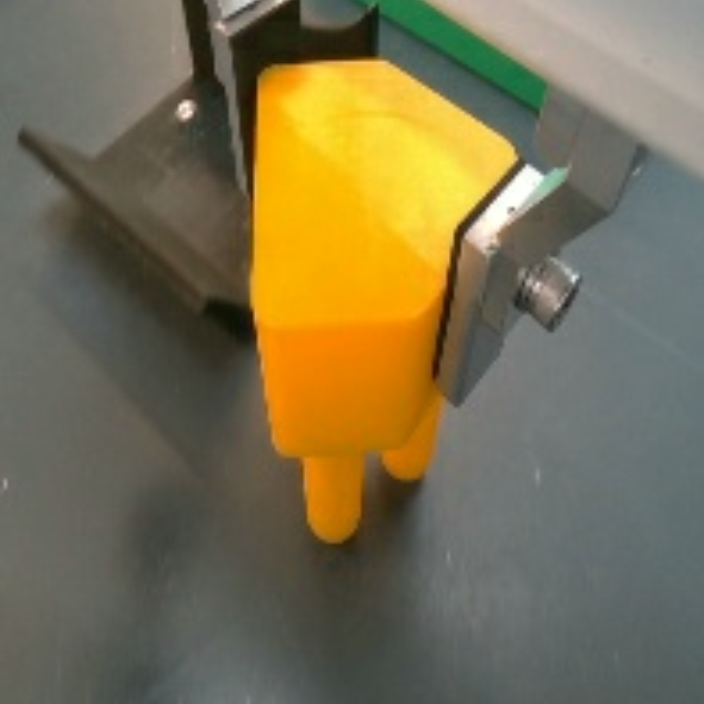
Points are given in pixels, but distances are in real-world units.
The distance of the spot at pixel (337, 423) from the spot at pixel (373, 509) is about three inches.
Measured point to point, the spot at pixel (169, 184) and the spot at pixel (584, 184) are nine inches apart.
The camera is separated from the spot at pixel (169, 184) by eleven inches.
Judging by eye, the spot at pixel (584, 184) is four inches from the camera.
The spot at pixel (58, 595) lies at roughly seven inches from the camera.
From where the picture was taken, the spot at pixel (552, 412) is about nine inches away.
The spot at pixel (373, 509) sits eight inches from the camera.
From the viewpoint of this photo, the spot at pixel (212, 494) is eight inches away.
